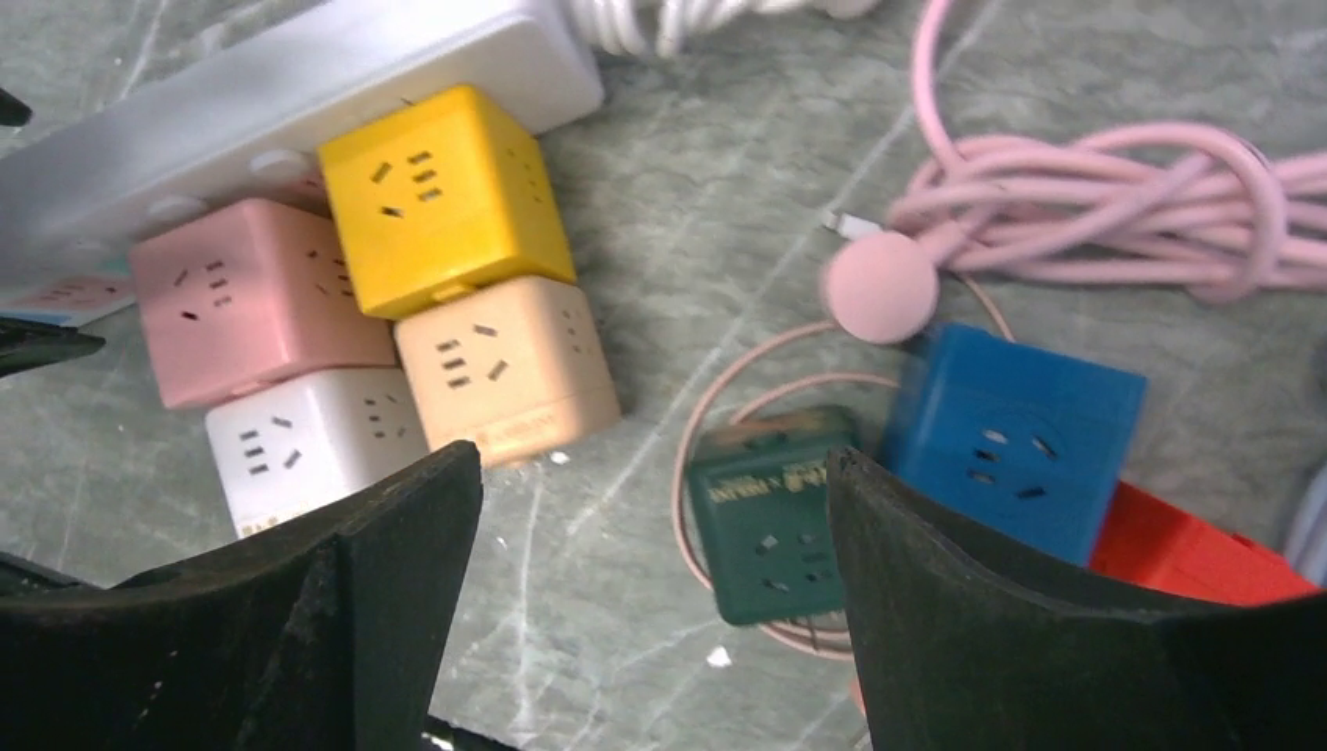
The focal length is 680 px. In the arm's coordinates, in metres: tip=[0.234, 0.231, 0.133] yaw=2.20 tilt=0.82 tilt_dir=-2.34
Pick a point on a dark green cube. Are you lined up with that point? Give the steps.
Dark green cube: pixel (758, 460)
Spot straight below the gripper: (721, 397)
Error right in the image ≈ 0.019 m
Error up in the image ≈ -0.013 m
Image right, in the arm's axes = (cos(yaw), sin(yaw)) = (cos(2.20), sin(2.20)) = (-0.589, 0.808)
Image up, in the arm's axes = (-sin(yaw), cos(yaw)) = (-0.808, -0.589)
Move = error right × image right + error up × image up = 0.019 × (-0.589, 0.808) + (-0.013) × (-0.808, -0.589) = (-0.001, 0.023) m
New position = tip + move = (0.234, 0.231) + (-0.001, 0.023) = (0.233, 0.254) m
Distance to move = √((-0.001)² + 0.023²) = 0.023 m
Lined up (within 0.02 m)? 0.023 ≥ 0.02, so no
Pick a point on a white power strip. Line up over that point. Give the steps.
White power strip: pixel (208, 140)
Spot straight below the gripper: (721, 397)
Error right in the image ≈ -0.150 m
Error up in the image ≈ 0.088 m
Image right, in the arm's axes = (cos(yaw), sin(yaw)) = (cos(2.20), sin(2.20)) = (-0.589, 0.808)
Image up, in the arm's axes = (-sin(yaw), cos(yaw)) = (-0.808, -0.589)
Move = error right × image right + error up × image up = -0.150 × (-0.589, 0.808) + 0.088 × (-0.808, -0.589) = (0.017, -0.173) m
New position = tip + move = (0.234, 0.231) + (0.017, -0.173) = (0.251, 0.058) m
Distance to move = √(0.017² + (-0.173)²) = 0.174 m
Lined up before the move (within 0.02 m)? 0.174 ≥ 0.02, so no
